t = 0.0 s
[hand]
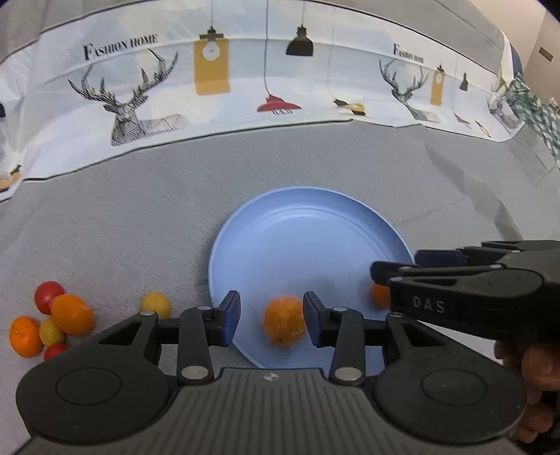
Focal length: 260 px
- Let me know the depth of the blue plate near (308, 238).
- 0.263 m.
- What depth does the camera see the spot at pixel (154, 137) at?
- 0.327 m.
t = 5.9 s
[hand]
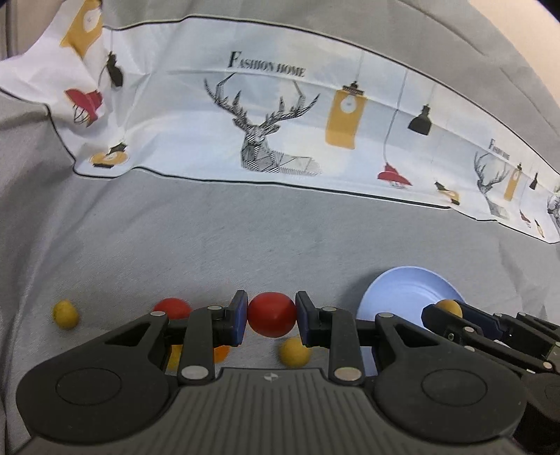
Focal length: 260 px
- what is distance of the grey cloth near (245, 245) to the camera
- 0.284 m.
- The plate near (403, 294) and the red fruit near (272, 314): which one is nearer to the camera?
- The red fruit.
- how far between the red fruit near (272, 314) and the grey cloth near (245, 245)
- 0.154 m.
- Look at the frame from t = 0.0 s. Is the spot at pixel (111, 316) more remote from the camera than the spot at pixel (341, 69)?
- Nope.
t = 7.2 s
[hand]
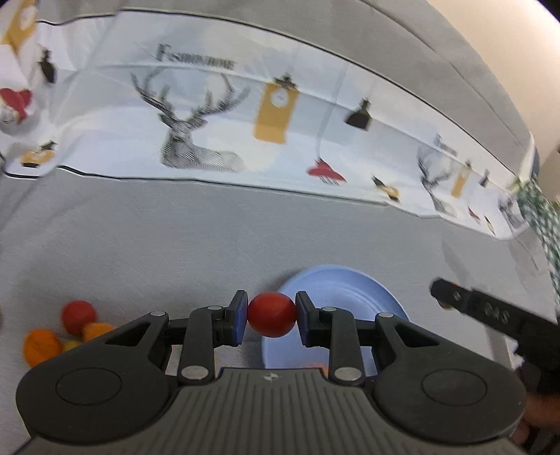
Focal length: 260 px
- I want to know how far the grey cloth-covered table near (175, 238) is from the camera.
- 0.269 m.
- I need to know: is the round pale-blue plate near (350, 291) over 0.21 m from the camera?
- Yep.
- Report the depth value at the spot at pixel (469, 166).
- 0.618 m.
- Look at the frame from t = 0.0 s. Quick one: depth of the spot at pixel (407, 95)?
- 0.544 m.
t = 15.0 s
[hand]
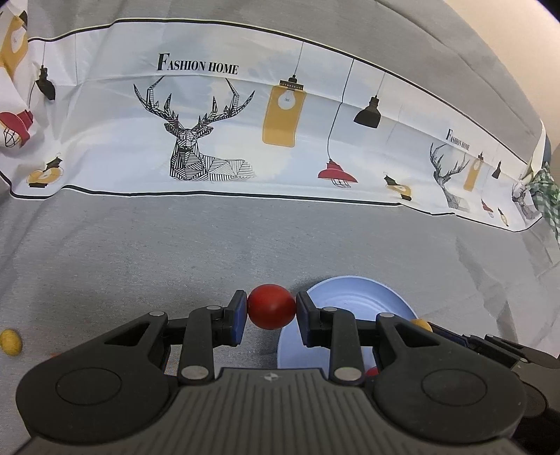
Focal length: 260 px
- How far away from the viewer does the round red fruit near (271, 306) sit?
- 0.144 m.
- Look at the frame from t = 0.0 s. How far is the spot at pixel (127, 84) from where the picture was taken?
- 0.336 m.
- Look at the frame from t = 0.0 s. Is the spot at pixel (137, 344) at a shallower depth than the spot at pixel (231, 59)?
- Yep.
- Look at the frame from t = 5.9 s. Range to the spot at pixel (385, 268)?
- 0.308 m.
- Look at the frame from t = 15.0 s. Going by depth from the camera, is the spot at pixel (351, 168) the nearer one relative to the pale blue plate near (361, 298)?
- Nope.
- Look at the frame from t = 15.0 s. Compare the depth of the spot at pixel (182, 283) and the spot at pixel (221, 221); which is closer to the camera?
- The spot at pixel (182, 283).
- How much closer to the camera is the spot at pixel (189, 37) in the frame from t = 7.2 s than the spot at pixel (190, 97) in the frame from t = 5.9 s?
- 0.075 m.
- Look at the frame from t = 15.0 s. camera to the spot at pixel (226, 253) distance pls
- 0.292 m.
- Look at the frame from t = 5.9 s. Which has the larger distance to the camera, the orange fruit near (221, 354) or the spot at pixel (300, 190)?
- The spot at pixel (300, 190).
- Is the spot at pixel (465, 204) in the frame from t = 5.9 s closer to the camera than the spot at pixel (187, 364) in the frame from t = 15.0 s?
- Nope.
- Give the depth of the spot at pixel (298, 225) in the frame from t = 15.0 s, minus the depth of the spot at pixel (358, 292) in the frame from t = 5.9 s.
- 0.066 m.
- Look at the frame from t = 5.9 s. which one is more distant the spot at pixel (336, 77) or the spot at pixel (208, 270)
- The spot at pixel (336, 77).
